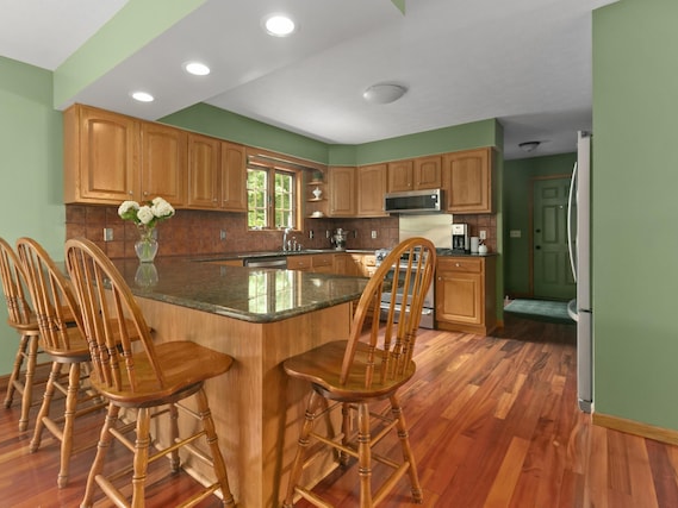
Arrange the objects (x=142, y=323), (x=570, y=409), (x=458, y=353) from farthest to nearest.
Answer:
(x=458, y=353), (x=570, y=409), (x=142, y=323)

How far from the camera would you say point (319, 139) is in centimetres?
515

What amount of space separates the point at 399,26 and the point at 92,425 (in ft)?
10.0

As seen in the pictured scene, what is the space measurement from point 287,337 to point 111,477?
2.71 ft

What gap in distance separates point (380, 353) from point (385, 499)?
61cm

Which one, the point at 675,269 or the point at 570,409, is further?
the point at 570,409

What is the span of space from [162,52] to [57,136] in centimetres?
154

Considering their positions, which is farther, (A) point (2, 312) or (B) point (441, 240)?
(B) point (441, 240)

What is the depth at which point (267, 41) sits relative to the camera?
1.91 metres

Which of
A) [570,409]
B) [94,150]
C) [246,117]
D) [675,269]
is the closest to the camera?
[675,269]

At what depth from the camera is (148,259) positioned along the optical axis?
112 inches

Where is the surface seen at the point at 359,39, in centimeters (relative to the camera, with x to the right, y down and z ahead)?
(13, -147, 249)

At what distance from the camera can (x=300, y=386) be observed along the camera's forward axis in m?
1.48

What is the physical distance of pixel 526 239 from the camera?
21.1 feet

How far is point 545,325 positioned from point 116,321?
4.58 meters

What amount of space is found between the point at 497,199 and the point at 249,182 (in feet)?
10.0

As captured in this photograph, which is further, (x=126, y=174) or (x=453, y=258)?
(x=453, y=258)

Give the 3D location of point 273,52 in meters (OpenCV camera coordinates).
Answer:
(-0.37, -1.14, 2.04)

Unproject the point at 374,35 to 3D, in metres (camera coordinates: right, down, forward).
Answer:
(0.24, -1.47, 2.45)

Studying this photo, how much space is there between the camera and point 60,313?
1.55 meters

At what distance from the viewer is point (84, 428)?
199cm

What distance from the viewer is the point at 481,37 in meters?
2.50

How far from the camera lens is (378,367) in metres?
1.40
